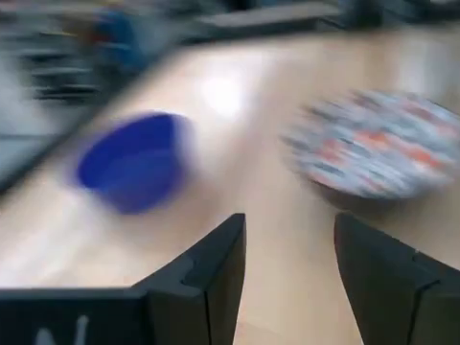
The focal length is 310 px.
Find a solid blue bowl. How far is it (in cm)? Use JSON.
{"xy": [130, 171], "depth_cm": 34.6}
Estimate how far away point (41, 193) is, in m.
0.367
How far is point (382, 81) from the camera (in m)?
0.406
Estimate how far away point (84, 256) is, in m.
0.272
